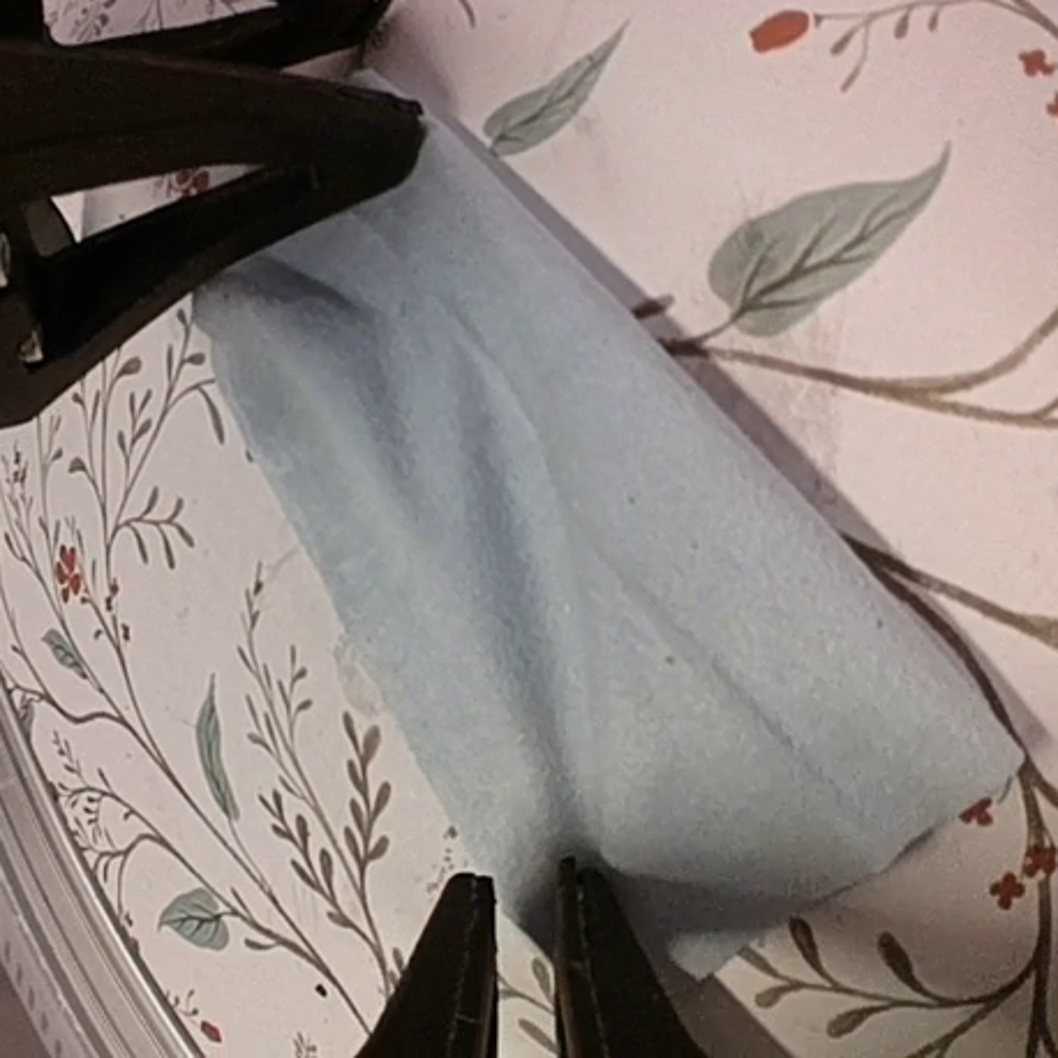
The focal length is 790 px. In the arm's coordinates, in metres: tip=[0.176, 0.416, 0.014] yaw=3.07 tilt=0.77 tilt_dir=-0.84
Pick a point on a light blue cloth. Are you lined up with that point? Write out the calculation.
Light blue cloth: pixel (641, 671)
Going straight down, the gripper lands at: (524, 902)
Offset right in the image ≈ 0.014 m
Offset up in the image ≈ 0.031 m
Image right, in the arm's axes = (cos(yaw), sin(yaw)) = (cos(3.07), sin(3.07)) = (-0.997, 0.072)
Image up, in the arm's axes = (-sin(yaw), cos(yaw)) = (-0.072, -0.997)
Move = offset right × image right + offset up × image up = 0.014 × (-0.997, 0.072) + 0.031 × (-0.072, -0.997) = (-0.016, -0.030) m
Goal = tip + move = (0.176, 0.416) + (-0.016, -0.030) = (0.160, 0.386) m
Distance to move = √((-0.016)² + (-0.030)²) = 0.034 m
Lined up (within 0.02 m)? 0.034 ≥ 0.02, so no
